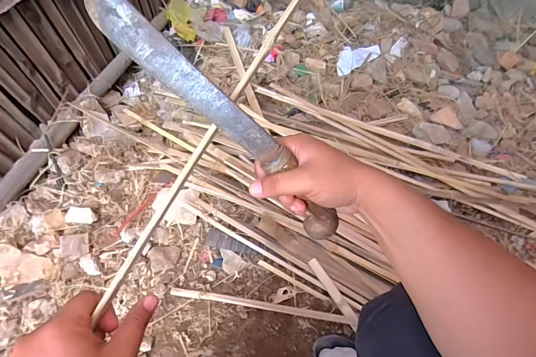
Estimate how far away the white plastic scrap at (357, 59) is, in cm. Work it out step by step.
Endpoints: (336, 71), (379, 46)
Actual span ≈ 17.1 cm
Apparent span = √((379 − 336)² + (71 − 46)²) = 50 px
Focal length ≈ 320 px
Distance = focal length × actual span / apparent span = 320 × 17.1 / 50 = 109.4 cm
